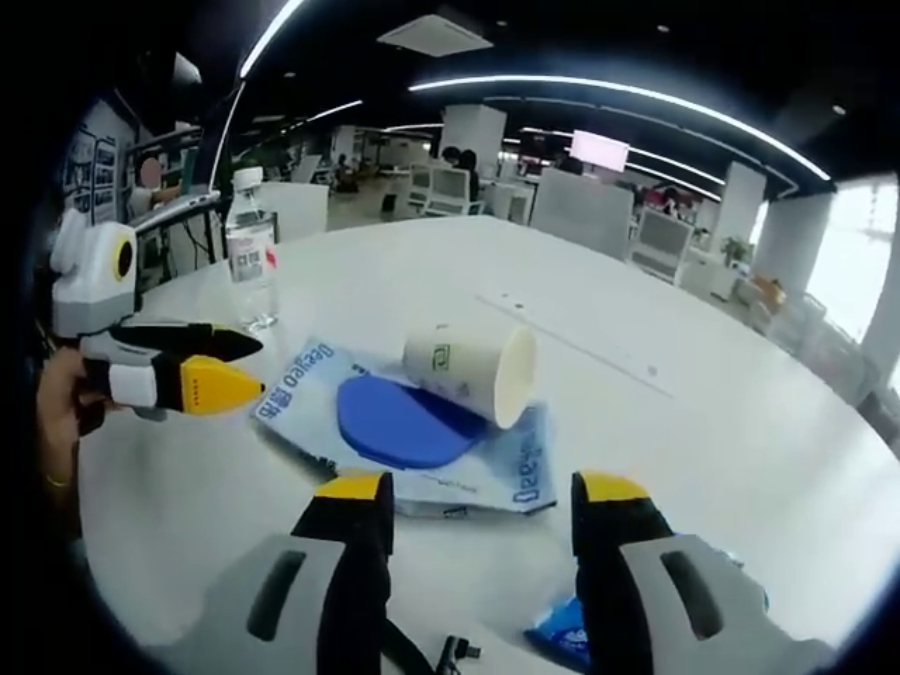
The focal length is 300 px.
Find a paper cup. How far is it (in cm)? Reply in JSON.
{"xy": [476, 366], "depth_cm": 18.0}
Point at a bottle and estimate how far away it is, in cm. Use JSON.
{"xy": [248, 225], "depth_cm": 20.6}
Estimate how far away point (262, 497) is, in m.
0.136
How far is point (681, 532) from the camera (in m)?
0.152
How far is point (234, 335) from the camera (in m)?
0.173
